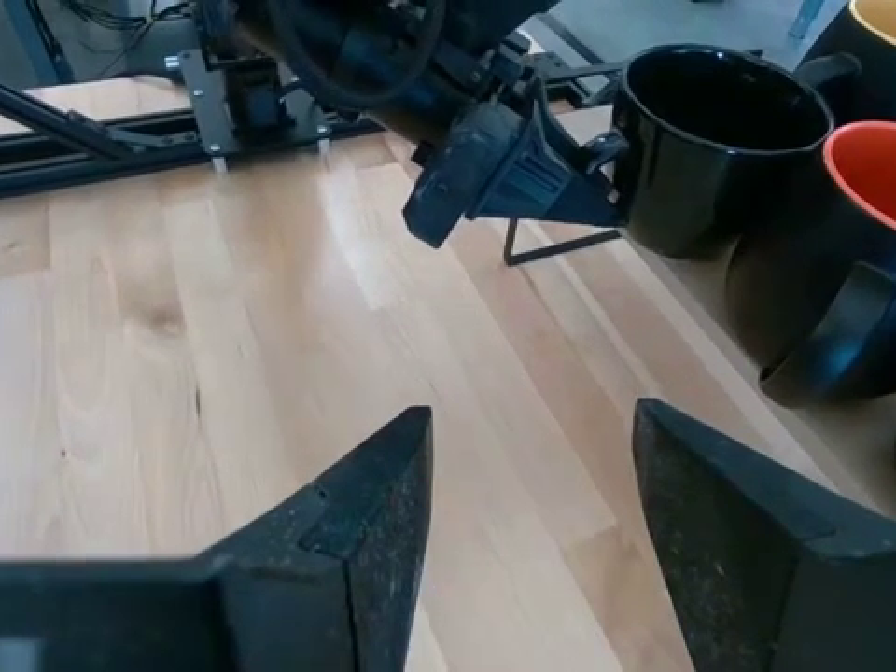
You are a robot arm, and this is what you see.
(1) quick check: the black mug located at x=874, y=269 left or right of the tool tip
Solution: right
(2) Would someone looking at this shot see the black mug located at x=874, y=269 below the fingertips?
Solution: no
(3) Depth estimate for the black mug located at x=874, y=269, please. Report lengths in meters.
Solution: about 0.231m
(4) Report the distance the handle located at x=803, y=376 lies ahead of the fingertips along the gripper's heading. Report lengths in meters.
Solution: about 0.140m
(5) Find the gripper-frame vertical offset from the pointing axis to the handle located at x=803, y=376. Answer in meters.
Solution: down 0.050m
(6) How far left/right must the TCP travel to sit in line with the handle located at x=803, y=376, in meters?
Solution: right 0.130m
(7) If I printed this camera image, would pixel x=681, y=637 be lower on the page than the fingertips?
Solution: yes
